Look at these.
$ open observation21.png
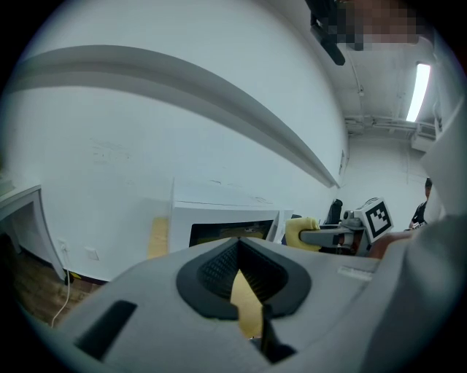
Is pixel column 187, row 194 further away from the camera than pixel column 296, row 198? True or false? false
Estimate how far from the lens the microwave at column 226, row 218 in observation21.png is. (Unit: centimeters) 25.1 centimeters
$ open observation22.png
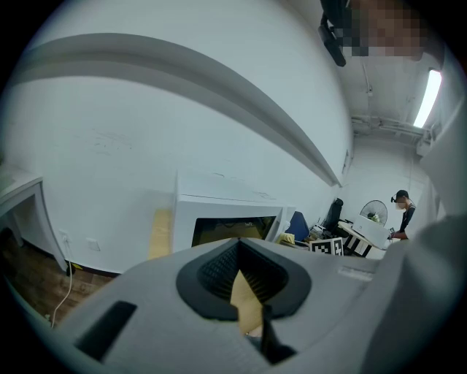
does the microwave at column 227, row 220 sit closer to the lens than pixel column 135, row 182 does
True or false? true
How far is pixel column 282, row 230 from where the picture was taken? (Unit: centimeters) 38.6 centimeters
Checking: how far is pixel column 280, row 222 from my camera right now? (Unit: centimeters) 35.9 centimeters
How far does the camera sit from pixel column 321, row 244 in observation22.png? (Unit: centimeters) 22.2 centimeters
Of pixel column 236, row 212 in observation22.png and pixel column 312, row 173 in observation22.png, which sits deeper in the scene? pixel column 312, row 173 in observation22.png
